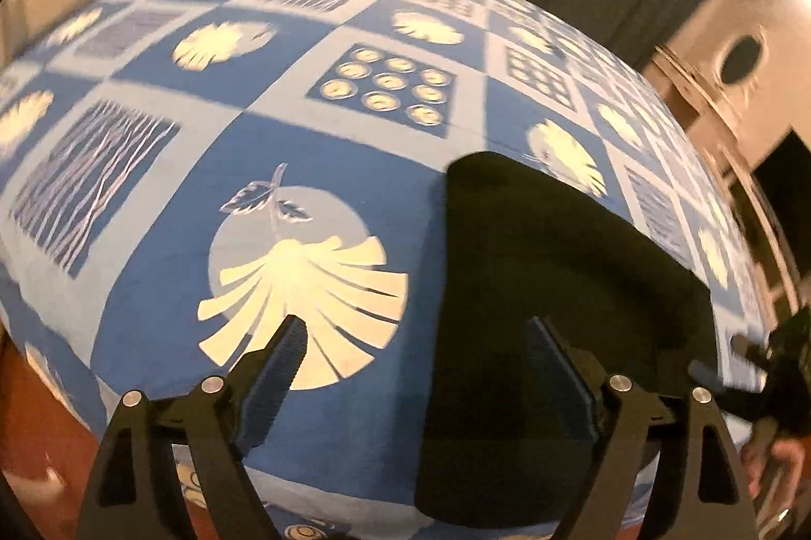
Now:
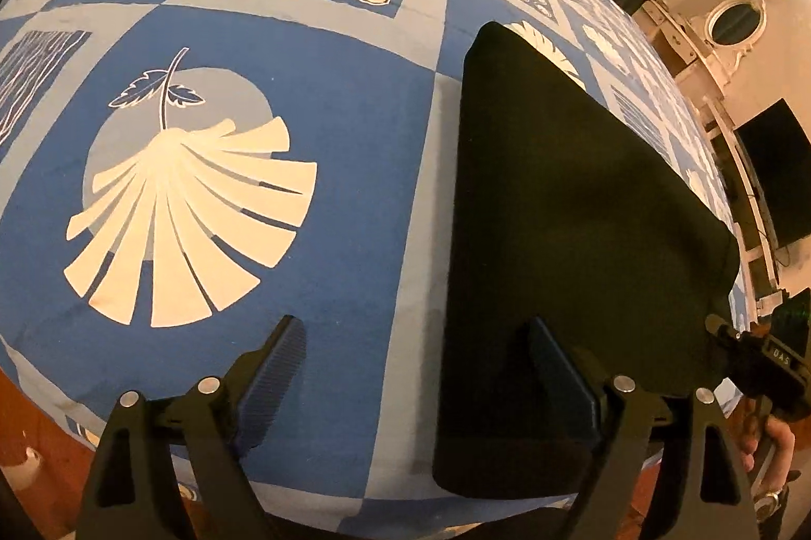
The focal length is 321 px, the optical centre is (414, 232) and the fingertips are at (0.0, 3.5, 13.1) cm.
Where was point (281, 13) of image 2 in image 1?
[355, 135]
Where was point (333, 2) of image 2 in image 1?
[395, 123]
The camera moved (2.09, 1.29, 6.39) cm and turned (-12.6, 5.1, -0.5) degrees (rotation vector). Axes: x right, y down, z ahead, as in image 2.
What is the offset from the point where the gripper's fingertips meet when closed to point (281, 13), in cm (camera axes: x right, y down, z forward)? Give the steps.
In image 1: (355, 135)
Lens distortion: too large to triangulate
Depth by eye ~ 16.9 cm
Right of the camera ~ -9.2 cm
Down from the camera ~ -15.2 cm
From the fingertips = (right, down, depth) - fingertips = (-9.2, -15.2, 16.9) - (0.0, 3.5, 13.1) = (-9.2, -18.7, 3.8) cm
Would closing now pinch that exact spot? no
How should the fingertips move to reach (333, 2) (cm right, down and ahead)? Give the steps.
In image 1: (395, 123)
Lens distortion: too large to triangulate
Depth by eye ~ 19.1 cm
Right of the camera ~ -6.2 cm
Down from the camera ~ -17.5 cm
From the fingertips = (right, down, depth) - fingertips = (-6.2, -17.5, 19.1) - (0.0, 3.5, 13.1) = (-6.2, -21.0, 6.0) cm
Would closing now pinch that exact spot? no
